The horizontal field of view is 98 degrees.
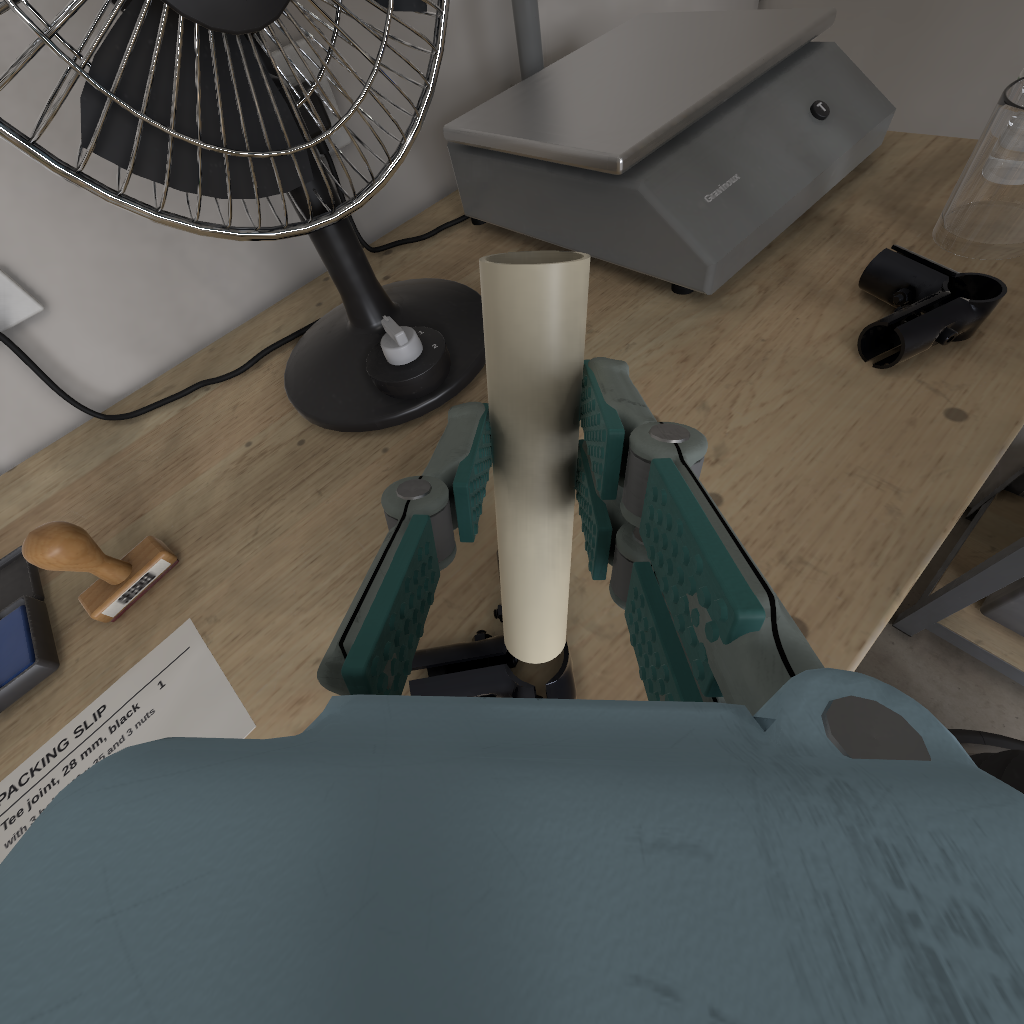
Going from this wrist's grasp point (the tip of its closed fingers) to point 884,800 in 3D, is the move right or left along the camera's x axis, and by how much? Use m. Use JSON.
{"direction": "right", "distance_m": 0.021}

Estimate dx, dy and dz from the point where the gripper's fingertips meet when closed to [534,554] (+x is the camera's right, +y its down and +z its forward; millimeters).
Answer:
(1, 31, 23)

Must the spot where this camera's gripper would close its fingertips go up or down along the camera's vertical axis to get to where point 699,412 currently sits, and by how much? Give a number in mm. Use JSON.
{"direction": "up", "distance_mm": 56}

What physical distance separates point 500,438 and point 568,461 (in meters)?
0.022

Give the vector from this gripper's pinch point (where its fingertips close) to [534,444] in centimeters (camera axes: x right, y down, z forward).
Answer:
(0.0, -0.3, -0.2)

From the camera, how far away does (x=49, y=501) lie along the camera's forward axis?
1.351 feet

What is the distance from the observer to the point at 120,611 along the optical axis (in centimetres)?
32.0

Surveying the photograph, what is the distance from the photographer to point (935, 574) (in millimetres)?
1065

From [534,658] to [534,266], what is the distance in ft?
0.479

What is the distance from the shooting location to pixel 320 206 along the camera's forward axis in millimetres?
312

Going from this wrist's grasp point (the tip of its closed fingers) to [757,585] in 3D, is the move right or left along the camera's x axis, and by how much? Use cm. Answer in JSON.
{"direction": "right", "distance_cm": 2.4}

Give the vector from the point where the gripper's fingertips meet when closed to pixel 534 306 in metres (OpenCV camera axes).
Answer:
(-0.001, -0.032, -0.024)

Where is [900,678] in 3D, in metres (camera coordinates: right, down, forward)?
(0.853, 0.365, 0.967)

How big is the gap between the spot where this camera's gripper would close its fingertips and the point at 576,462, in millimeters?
19

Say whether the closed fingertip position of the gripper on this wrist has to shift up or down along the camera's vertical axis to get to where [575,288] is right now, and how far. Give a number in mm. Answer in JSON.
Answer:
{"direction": "up", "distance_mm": 37}

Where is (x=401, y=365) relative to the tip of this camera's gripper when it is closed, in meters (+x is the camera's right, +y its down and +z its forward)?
(-0.097, -0.103, 0.231)

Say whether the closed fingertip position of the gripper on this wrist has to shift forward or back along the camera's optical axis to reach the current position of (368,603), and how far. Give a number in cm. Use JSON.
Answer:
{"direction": "back", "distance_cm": 5.7}

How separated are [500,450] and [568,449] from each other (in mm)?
20

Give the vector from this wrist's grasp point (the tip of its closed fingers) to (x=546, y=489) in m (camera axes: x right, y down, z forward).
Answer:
(0.004, 0.010, 0.007)

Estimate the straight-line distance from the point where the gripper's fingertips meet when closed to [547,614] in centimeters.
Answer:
7.1
